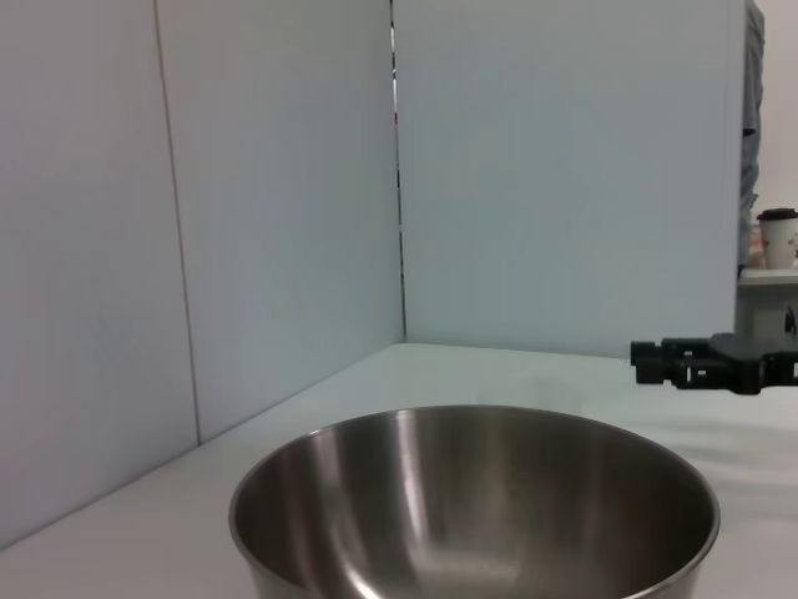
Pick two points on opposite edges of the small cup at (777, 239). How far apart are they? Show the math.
True size ≈ 12.9 cm
Edge pixels: (777, 209), (777, 268)
Apparent size = 268 - 209 = 59 px
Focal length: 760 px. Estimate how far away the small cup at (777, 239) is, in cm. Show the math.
Distance from the camera = focal length * true size / apparent size = 760 * 12.9 / 59 = 166.2 cm
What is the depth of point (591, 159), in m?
0.85
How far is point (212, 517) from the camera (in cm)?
53.1
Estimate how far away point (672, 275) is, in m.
0.84
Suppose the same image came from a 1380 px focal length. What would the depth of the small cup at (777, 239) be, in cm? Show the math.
Distance from the camera = focal length * true size / apparent size = 1380 * 12.9 / 59 = 301.7 cm
